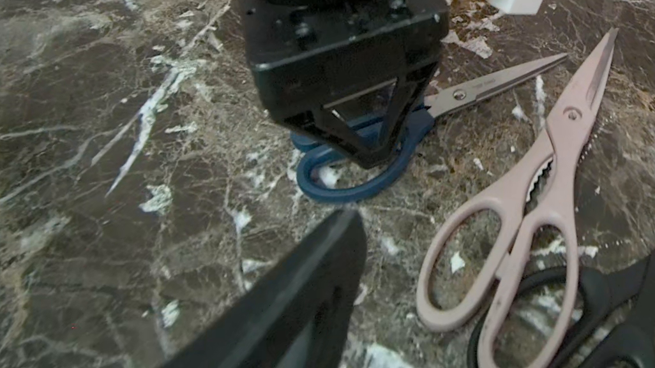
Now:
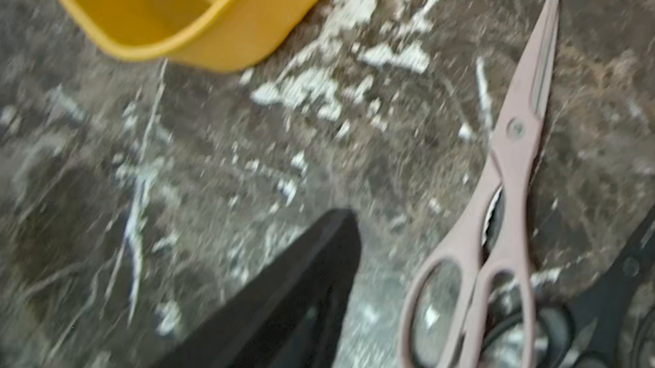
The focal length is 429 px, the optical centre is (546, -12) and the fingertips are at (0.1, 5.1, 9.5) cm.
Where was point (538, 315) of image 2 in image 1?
[579, 275]
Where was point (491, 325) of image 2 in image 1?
[525, 278]
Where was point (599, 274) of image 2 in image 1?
[637, 260]
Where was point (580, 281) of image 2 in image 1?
[617, 263]
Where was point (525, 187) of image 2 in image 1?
[575, 162]
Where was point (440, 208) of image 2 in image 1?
[483, 167]
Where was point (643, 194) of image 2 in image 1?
out of view
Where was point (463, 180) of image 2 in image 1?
[510, 149]
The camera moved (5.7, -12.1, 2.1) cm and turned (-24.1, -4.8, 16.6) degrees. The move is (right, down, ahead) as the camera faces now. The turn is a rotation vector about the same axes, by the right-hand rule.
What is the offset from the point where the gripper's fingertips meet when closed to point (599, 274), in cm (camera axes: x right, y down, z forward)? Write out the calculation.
Match in image 1: (637, 260)
Lens distortion: small
Corrected for the turn = (637, 260) rotated by (24.1, 4.8, -16.6) degrees = (702, 20)
Shift in y = 20 - 274 = -254 px
Pixels from centre = 20 - (-12) = 32 px
Depth = (focal length * move down - pixels from centre * move ahead) / shift = (429 * (-12.1) - 32 * 2.1) / (-254) = (-5190.9 - 67.2) / (-254) = -5258.1 / (-254) = 20.7 cm
Right of the camera: about 2.6 cm
Down from the camera: about 12.9 cm
Offset = (right, down, depth) - fingertips = (2.6, 12.9, 20.7) - (0.1, 5.1, 9.5) = (2.5, 7.8, 11.2) cm
Would closing now pinch that exact spot? no
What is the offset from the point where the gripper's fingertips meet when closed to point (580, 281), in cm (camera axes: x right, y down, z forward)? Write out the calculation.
Match in image 1: (617, 263)
Lens distortion: small
Corrected for the turn = (617, 263) rotated by (24.1, 4.8, -16.6) degrees = (685, 27)
Shift in y = 27 - 281 = -254 px
Pixels from centre = 27 - (-12) = 39 px
Depth = (focal length * move down - pixels from centre * move ahead) / shift = (429 * (-12.1) - 39 * 2.1) / (-254) = (-5190.9 - 81.9) / (-254) = -5272.8 / (-254) = 20.8 cm
Right of the camera: about 1.6 cm
Down from the camera: about 13.3 cm
Offset = (right, down, depth) - fingertips = (1.6, 13.3, 20.8) - (0.1, 5.1, 9.5) = (1.5, 8.2, 11.3) cm
Would closing now pinch that exact spot? no
